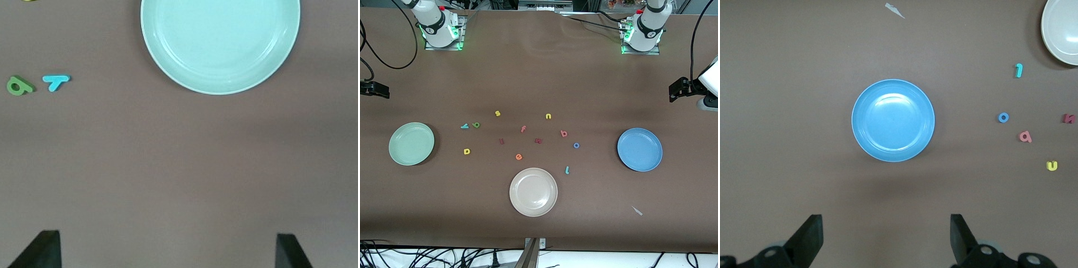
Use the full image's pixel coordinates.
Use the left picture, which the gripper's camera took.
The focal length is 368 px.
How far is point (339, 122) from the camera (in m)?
0.535
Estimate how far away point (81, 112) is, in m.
0.519
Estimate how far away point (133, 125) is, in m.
0.528
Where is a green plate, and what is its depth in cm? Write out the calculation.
Pixel: (222, 12)
Opposite edges: (140, 12), (300, 12)
Apparent size = 300 − 140 = 160 px
Actual size ≈ 19.8 cm
Depth = focal length × actual size ÷ apparent size = 368 × 19.8 ÷ 160 = 45.5 cm
